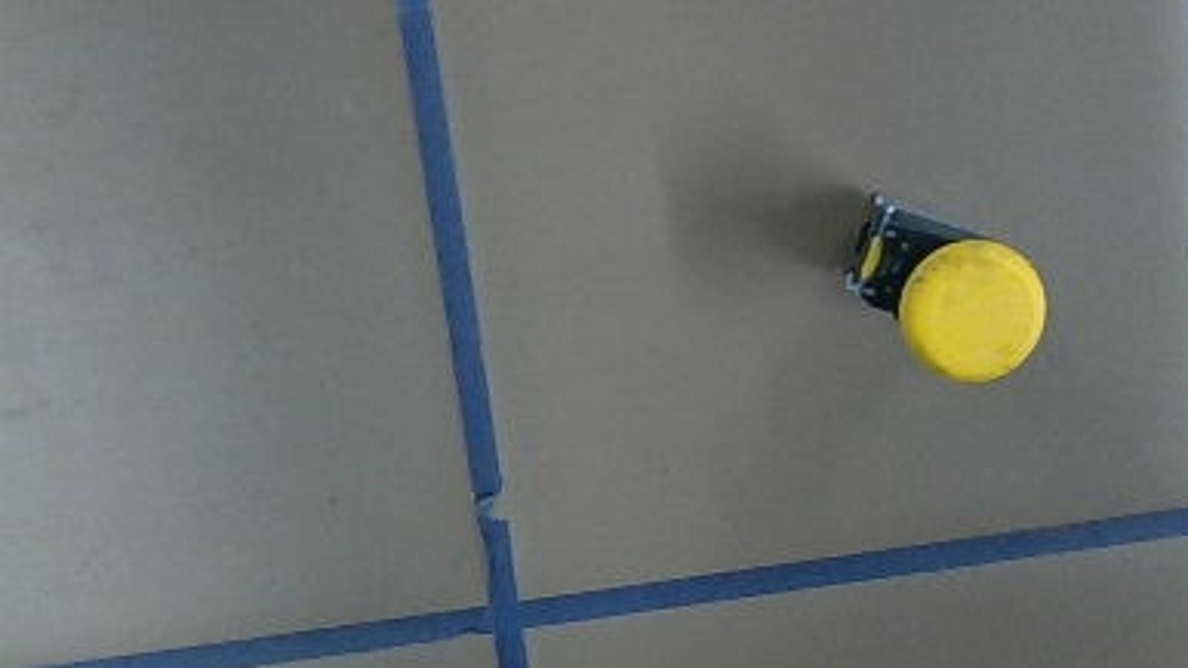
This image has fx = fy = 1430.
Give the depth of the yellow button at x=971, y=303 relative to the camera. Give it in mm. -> 367 mm
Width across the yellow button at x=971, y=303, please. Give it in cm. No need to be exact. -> 4 cm
